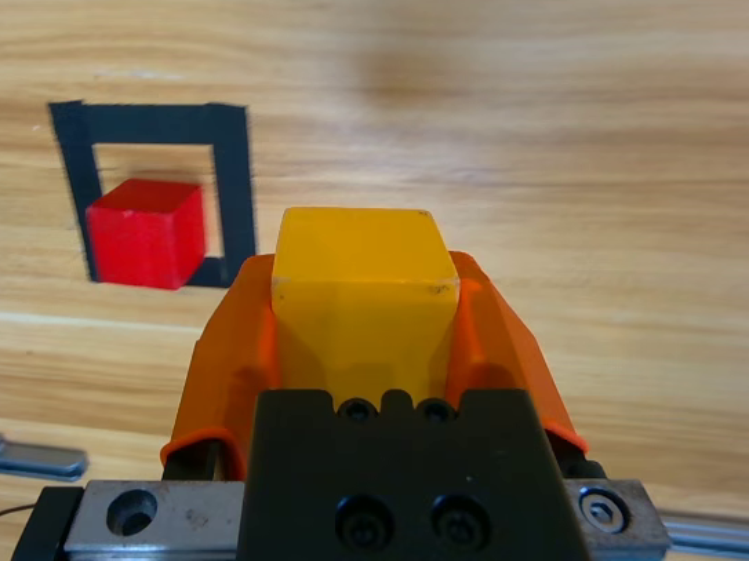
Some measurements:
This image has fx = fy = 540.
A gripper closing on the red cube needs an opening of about 5.5 centimeters.
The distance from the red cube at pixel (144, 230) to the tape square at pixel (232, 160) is 5.5 centimeters.
